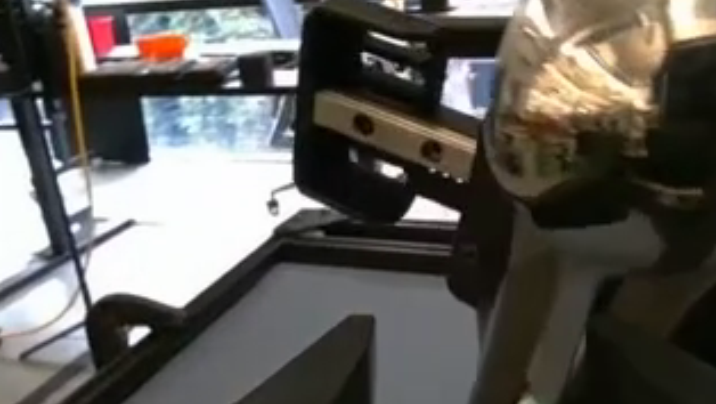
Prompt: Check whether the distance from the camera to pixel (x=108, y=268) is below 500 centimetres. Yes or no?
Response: Yes.

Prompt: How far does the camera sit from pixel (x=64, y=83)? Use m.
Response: 2.221 metres.

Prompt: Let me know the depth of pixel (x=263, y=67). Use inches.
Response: 82.7 inches.

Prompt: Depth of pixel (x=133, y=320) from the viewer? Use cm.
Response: 55.1 centimetres.

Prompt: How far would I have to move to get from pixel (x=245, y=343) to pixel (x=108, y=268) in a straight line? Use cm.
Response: 244.3 centimetres.

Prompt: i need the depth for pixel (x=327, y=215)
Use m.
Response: 0.720 metres.

